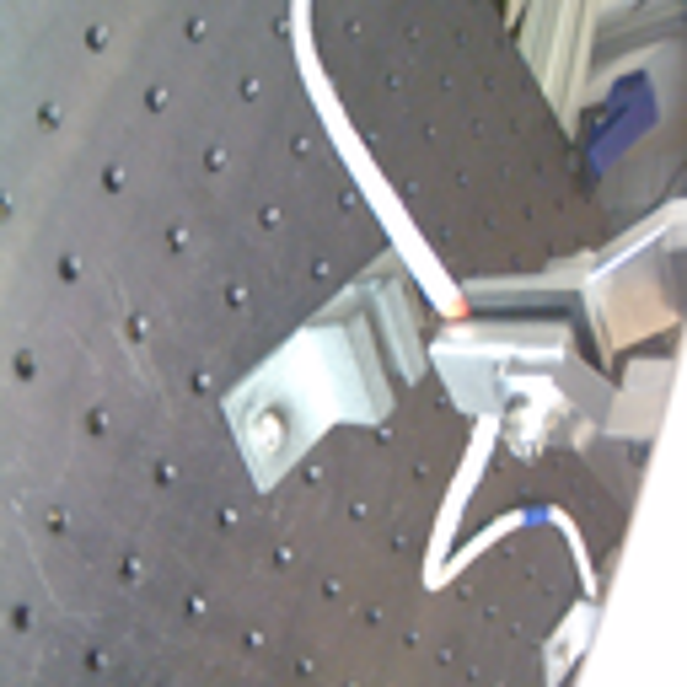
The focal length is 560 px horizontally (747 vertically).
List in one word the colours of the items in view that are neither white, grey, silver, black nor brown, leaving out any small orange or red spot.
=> Blue
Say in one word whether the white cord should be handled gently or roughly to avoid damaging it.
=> Gently
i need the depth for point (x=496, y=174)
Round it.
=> Close to 27 cm.
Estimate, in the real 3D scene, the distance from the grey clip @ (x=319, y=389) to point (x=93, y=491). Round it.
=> Estimated: 8 cm.
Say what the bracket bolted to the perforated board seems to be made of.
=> Grey metal
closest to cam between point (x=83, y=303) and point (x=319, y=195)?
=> Point (x=83, y=303) is the nearer one.
